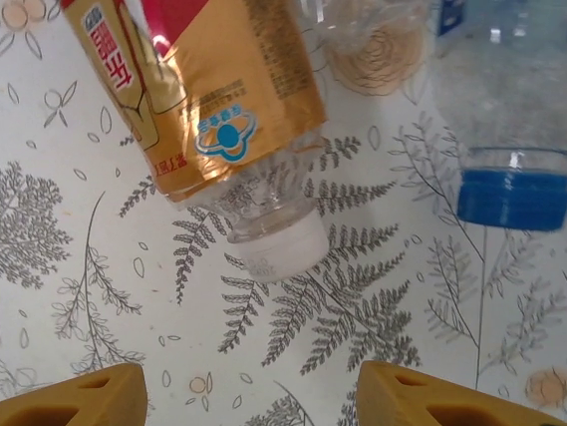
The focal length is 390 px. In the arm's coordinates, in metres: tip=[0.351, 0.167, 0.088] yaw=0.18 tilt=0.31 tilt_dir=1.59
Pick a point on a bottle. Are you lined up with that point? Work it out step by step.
Bottle: pixel (209, 80)
Going straight down, the gripper lands at: (241, 292)
Gap right in the picture ≈ -0.008 m
Gap up in the picture ≈ 0.072 m
Picture right, in the arm's axes = (cos(yaw), sin(yaw)) = (cos(0.18), sin(0.18)) = (0.984, 0.179)
Picture up, in the arm's axes = (-sin(yaw), cos(yaw)) = (-0.179, 0.984)
Move = gap right · picture right + gap up · picture up = -0.008 · (0.984, 0.179) + 0.072 · (-0.179, 0.984) = (-0.021, 0.069) m
Goal = tip + move = (0.351, 0.167) + (-0.021, 0.069) = (0.330, 0.236) m
Distance to move = √((-0.021)² + 0.069²) = 0.072 m
Lined up (within 0.02 m)? 0.072 ≥ 0.02, so no
